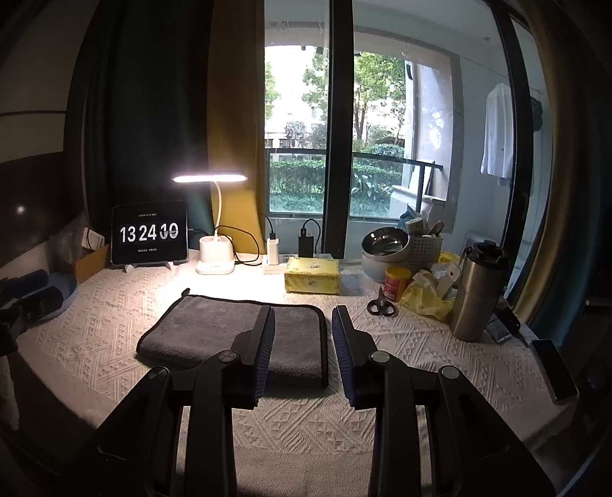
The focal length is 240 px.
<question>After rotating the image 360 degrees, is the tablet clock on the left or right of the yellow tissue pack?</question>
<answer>Left.</answer>
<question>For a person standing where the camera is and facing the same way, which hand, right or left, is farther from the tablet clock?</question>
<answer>Right.</answer>
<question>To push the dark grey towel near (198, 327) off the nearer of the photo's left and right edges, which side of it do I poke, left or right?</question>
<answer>Right.</answer>
